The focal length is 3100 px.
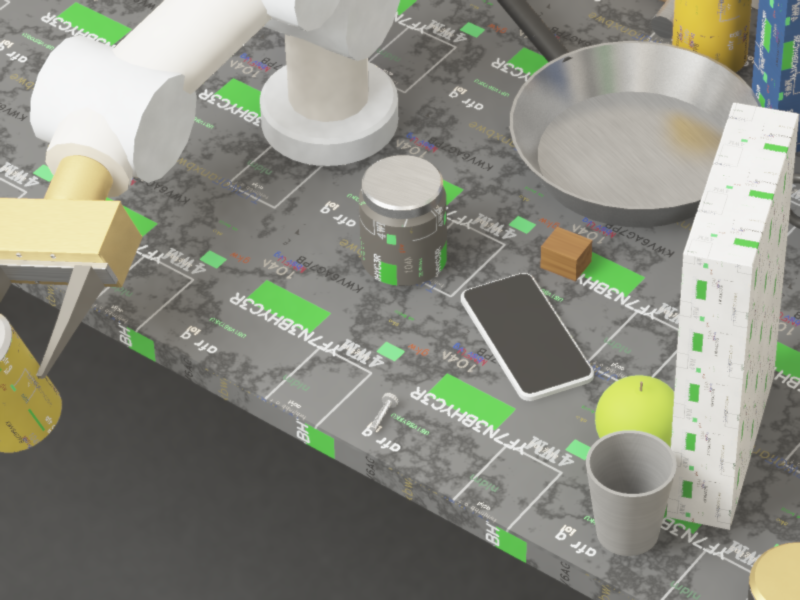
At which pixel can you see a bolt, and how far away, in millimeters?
(388, 403), 2699 millimeters

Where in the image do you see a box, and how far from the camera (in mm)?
[730, 313], 2427 mm

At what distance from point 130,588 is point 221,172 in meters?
0.70

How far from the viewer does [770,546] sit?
8.483 feet

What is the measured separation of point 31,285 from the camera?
9.346ft

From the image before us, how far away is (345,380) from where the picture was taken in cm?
273.3

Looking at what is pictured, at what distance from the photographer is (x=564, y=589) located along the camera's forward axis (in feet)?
11.30

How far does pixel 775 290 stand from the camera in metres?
2.60

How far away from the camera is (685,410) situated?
8.254 ft

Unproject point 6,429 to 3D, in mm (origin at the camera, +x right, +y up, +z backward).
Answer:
(-326, -107, -2568)

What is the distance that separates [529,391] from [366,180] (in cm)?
24.4

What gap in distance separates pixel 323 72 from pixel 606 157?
0.28 m

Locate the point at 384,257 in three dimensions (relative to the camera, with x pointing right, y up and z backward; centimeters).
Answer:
(-1.4, 3.8, -279.0)

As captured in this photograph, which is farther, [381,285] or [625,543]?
[381,285]

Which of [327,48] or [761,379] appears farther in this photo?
[327,48]

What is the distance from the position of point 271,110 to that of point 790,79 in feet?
1.61

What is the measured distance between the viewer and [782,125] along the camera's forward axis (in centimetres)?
250.2

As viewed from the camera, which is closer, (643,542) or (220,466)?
(643,542)

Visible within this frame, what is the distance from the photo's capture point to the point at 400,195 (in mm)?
2759
